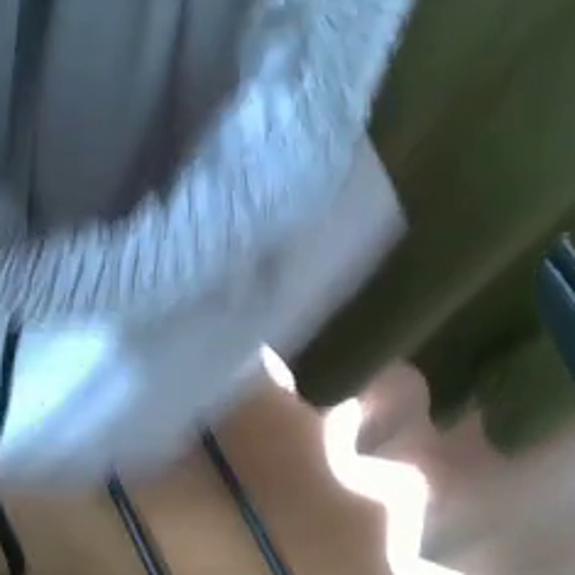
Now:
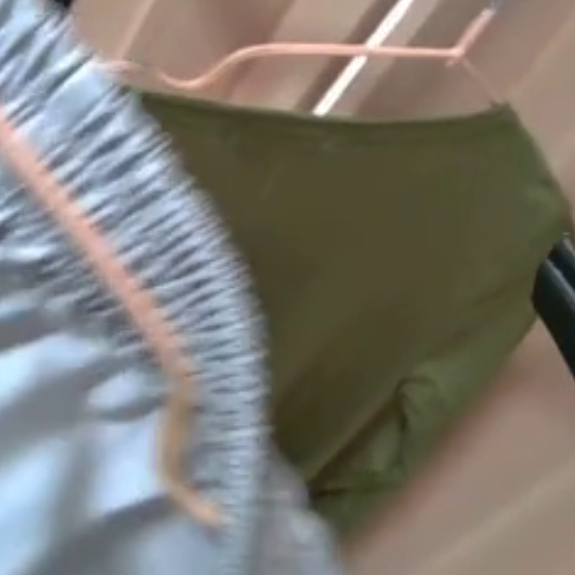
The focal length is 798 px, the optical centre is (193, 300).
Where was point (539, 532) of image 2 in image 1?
out of view
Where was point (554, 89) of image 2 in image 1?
out of view
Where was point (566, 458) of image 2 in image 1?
out of view
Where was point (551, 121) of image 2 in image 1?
out of view
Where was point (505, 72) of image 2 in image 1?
out of view
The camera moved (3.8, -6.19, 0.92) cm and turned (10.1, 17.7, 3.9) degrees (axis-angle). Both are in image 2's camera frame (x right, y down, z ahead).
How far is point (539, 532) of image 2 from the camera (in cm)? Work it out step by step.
Same point in image 1: out of view, so can't triangulate
Depth: about 66.2 cm
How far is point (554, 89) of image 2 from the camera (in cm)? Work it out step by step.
Same point in image 1: out of view, so can't triangulate
Depth: about 52.2 cm
